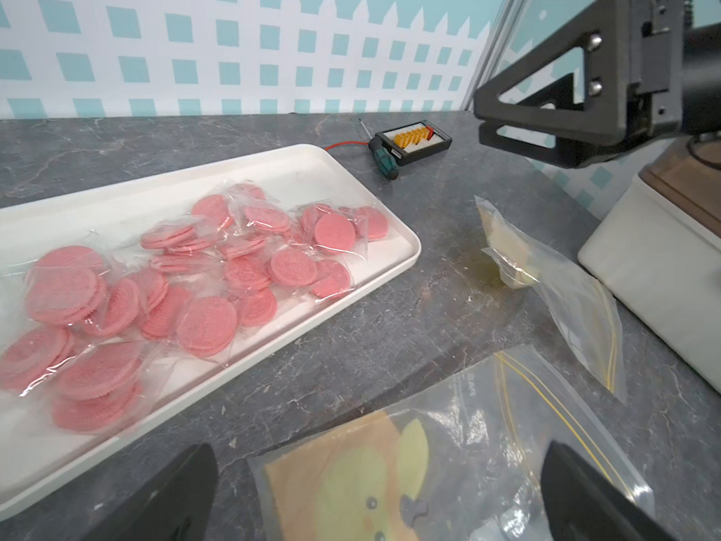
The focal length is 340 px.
- Where in the image do you see the green-handled screwdriver, and how far from the camera (in centimetres)? If something is missing from the image, reply "None".
- (384, 163), 50.2 cm
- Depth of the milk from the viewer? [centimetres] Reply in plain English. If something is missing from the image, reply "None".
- None
- what is distance of the ziploc bag near (437, 478) to the camera
[centimetres] Reply in plain English. If something is missing from the image, reply "None".
- Seen from the camera, the ziploc bag near (437, 478) lies at a depth of 25.9 cm.
- How far back from the lens is the cookies near (208, 326)? [centimetres] Reply in plain English. If something is missing from the image, reply "None".
- The cookies near (208, 326) are at a depth of 26.8 cm.
- Depth to the spot at (682, 165), please. [centimetres] Reply in plain English.
- The z-distance from the camera to the spot at (682, 165) is 36.1 cm.
- Is there a small black box in view? Return a boolean.
- True
- What is the depth value of the spot at (364, 119)? [centimetres] Reply in plain English.
- The estimated depth of the spot at (364, 119) from the camera is 61.9 cm.
